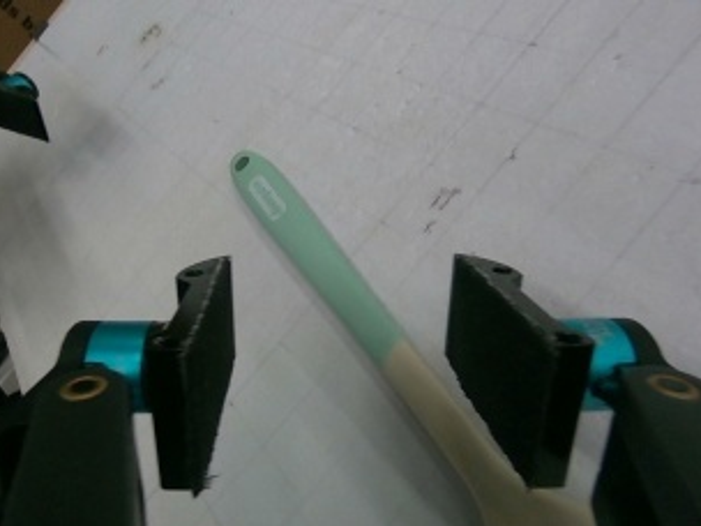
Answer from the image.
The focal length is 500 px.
<question>Is the green handle at (277, 206)'s width under 3 cm? Write 1 for yes and 0 for no.</question>
<answer>1</answer>
